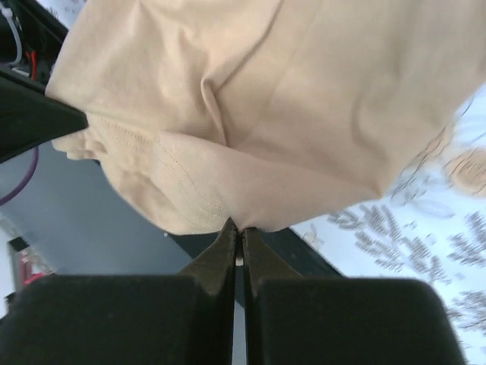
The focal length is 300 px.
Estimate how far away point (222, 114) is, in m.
0.207
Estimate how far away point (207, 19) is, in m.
0.189
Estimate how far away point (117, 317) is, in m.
0.031
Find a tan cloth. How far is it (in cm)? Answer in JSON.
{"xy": [272, 114], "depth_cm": 19.6}
